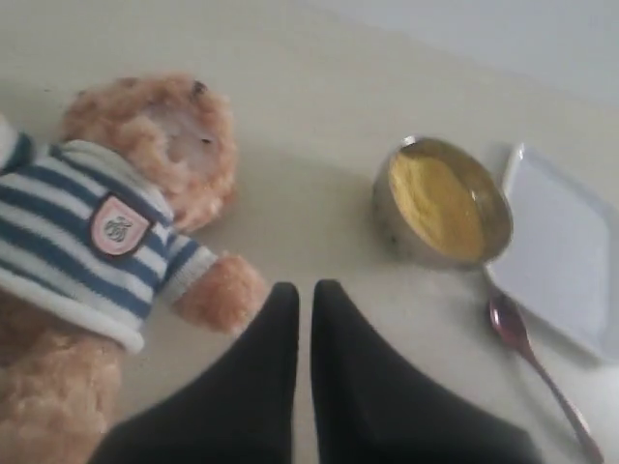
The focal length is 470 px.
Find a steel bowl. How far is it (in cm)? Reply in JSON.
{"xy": [490, 202], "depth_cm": 44.6}
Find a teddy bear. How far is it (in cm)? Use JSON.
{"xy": [102, 205], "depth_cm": 25.8}
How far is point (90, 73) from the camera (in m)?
0.41
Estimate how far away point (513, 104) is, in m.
0.67
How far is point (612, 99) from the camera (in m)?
0.73
